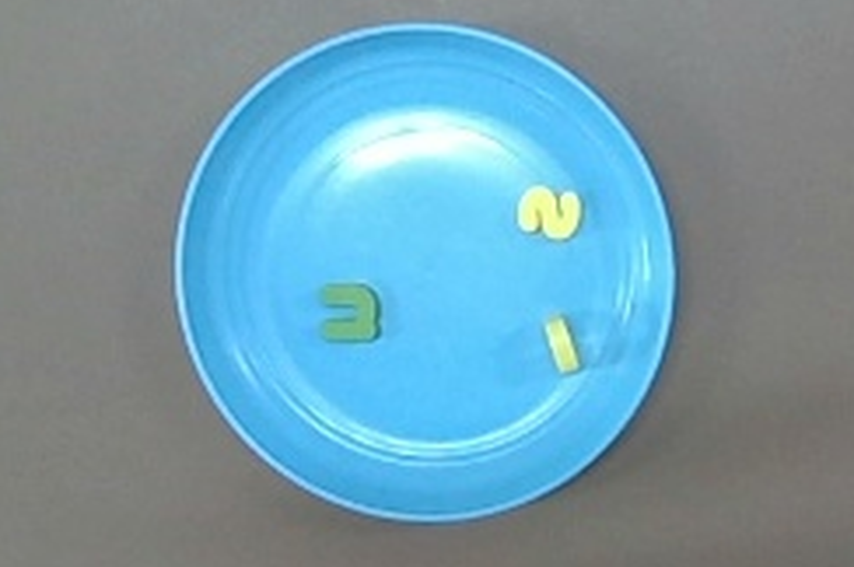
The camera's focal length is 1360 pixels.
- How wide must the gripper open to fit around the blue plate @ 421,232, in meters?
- Roughly 0.197m
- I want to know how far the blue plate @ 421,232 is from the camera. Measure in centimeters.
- Roughly 55.2cm
